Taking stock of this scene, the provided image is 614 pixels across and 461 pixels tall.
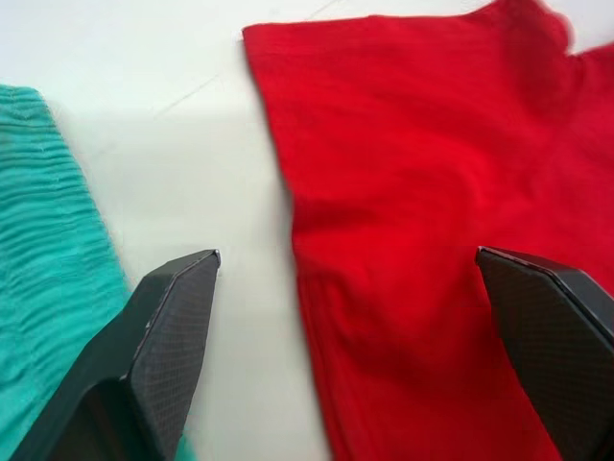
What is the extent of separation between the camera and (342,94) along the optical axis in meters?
0.125

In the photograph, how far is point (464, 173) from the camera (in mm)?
112

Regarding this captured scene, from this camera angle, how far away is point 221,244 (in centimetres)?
11.0

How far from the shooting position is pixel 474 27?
0.476 ft

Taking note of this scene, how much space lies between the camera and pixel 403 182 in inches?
4.30

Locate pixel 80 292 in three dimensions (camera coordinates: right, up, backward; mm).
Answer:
(-57, -16, -93)

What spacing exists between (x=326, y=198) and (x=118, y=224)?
6.1 cm

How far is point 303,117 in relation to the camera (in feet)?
0.391

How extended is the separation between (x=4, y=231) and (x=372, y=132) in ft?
0.345

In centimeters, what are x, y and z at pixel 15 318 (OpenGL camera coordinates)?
(-6.7, -2.0, -8.5)

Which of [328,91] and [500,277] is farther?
[328,91]

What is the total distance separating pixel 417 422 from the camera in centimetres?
8.3

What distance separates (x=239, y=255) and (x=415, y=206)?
0.052 m

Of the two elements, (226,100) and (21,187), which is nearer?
(21,187)

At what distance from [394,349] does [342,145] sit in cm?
6.0

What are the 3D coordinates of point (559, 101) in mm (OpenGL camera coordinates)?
(86, 44, -127)

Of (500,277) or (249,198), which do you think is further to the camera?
(249,198)

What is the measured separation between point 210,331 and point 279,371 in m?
0.021

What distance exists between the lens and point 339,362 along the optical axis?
8.7cm

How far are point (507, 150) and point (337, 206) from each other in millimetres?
61

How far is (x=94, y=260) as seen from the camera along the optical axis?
9.8 centimetres
